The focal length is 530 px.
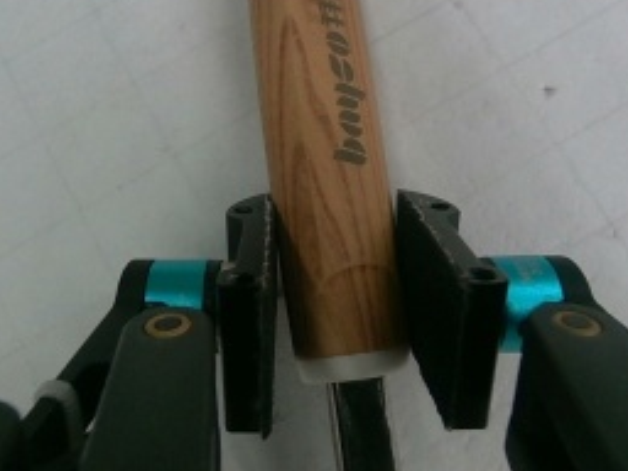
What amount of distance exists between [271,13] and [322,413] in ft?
0.257

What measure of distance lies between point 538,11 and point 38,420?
4.85 inches

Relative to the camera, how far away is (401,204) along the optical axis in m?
0.093

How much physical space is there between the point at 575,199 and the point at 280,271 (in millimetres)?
67

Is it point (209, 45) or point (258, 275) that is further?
point (209, 45)

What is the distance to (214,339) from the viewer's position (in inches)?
2.66

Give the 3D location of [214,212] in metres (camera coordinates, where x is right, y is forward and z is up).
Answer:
(-0.022, 0.115, 0.005)

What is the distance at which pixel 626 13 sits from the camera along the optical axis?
0.119 m

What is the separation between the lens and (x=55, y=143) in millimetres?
116

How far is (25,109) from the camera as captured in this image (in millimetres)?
117

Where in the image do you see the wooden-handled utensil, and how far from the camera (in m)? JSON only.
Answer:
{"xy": [320, 121], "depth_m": 0.087}

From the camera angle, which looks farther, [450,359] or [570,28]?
[570,28]

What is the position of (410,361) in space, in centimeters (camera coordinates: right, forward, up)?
(2.0, 11.3, -2.6)

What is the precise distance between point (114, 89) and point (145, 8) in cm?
2.0

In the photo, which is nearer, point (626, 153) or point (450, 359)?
point (450, 359)

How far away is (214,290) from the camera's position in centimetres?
7.8

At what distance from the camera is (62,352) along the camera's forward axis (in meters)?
0.112

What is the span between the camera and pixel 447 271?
7.5 cm
